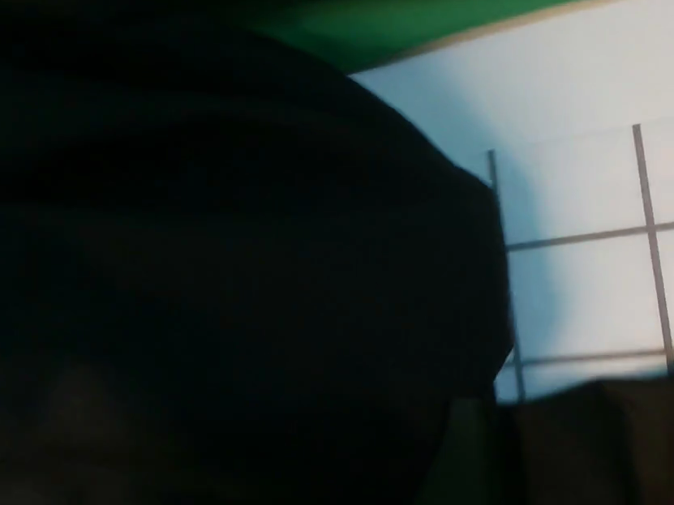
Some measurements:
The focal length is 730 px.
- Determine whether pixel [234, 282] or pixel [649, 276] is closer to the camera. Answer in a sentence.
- Comparing how far pixel [234, 282] and pixel [649, 276] are from the camera, the nearer is pixel [234, 282].
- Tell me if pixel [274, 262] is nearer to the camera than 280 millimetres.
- Yes
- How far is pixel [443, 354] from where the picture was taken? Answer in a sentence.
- Looking through the camera, pixel [443, 354] is about 192 millimetres away.
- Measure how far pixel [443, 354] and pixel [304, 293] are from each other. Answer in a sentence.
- A straight line from pixel [443, 354] to pixel [304, 293] would be 43 millimetres long.
